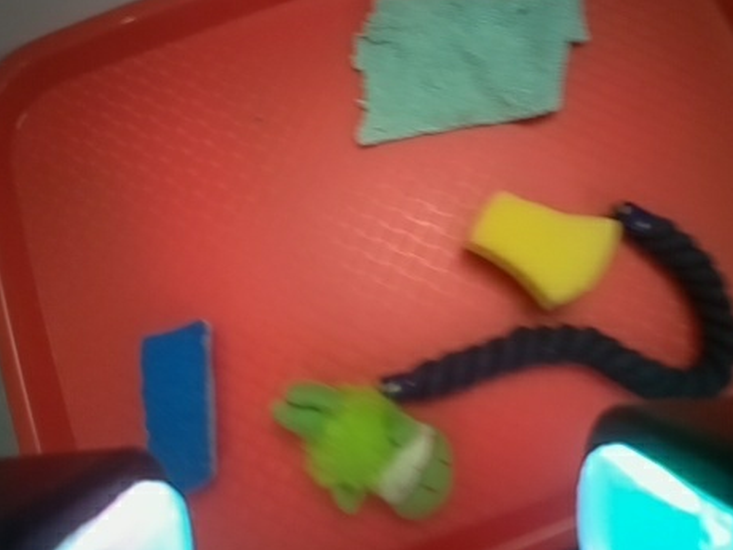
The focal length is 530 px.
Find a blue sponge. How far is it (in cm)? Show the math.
Position in the image: (176, 359)
Edges: (174, 330), (183, 492)
Apparent span = sqrt((183 - 174)**2 + (492 - 330)**2) = 162 px
True span ~ 7.0 cm
Depth = focal length * true span / apparent span = 530 * 7.0 / 162 = 22.9 cm
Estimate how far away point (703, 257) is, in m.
0.234
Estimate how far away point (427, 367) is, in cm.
22.9
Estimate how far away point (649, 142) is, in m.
0.253
